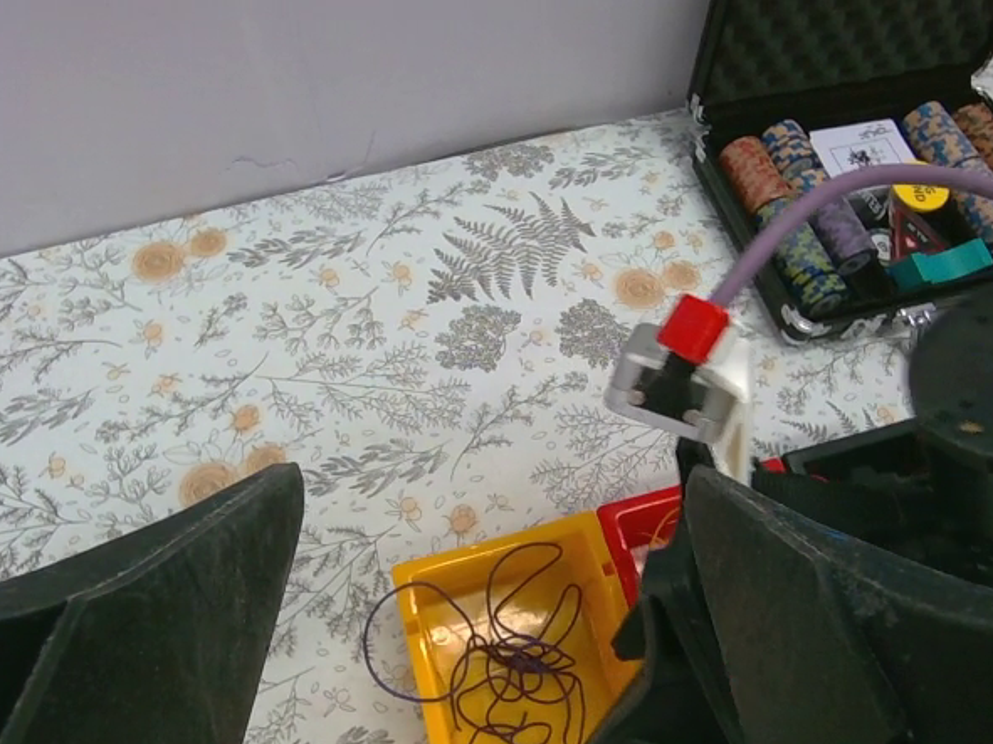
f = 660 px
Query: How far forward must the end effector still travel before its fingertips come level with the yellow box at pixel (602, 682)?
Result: 1.8 in
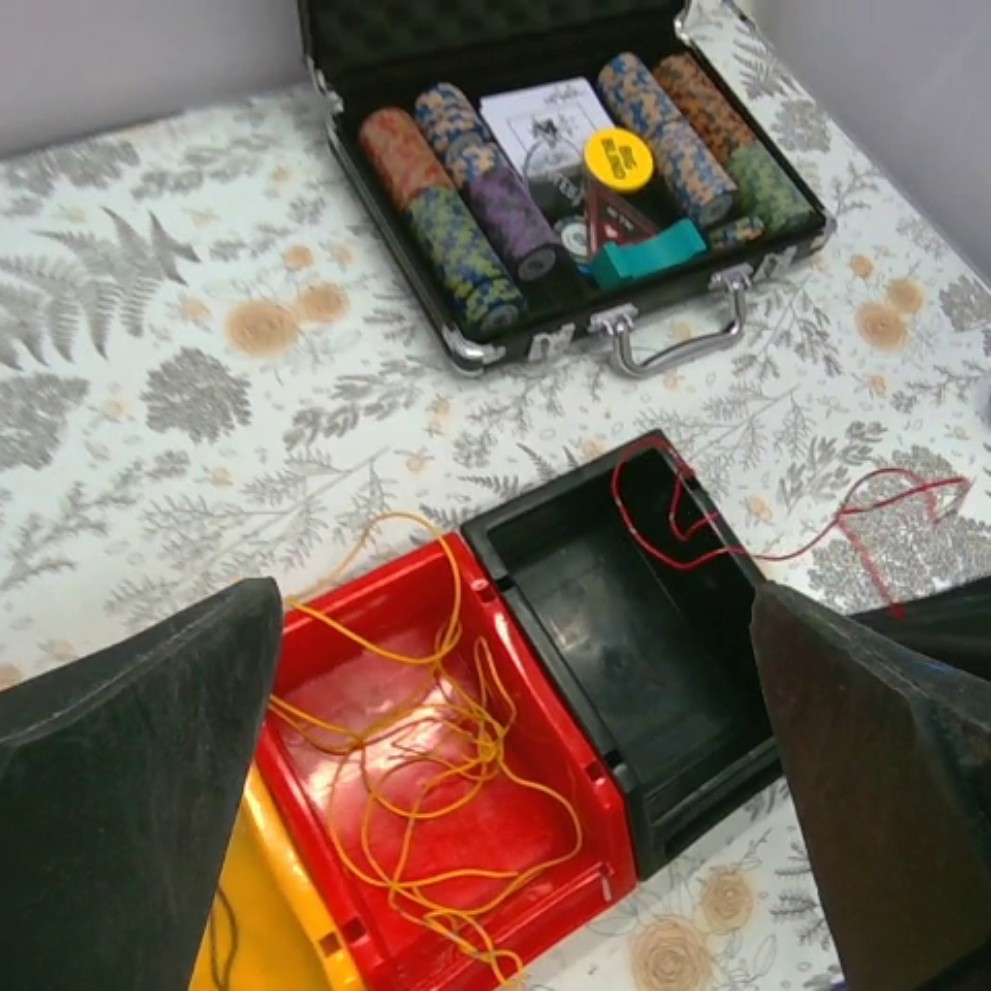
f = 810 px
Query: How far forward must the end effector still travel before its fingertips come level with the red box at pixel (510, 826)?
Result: 1.9 in
